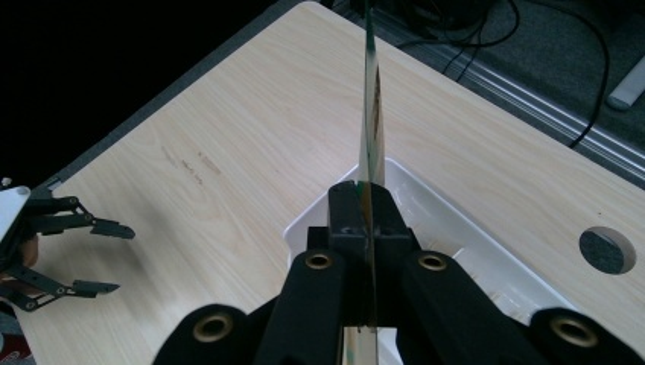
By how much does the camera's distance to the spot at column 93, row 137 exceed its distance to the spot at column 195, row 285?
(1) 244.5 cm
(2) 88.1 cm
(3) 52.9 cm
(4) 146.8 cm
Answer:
3
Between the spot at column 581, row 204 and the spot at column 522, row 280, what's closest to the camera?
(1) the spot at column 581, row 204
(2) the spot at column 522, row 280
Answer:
2
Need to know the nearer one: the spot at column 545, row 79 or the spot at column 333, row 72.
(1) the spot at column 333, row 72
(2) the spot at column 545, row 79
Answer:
1
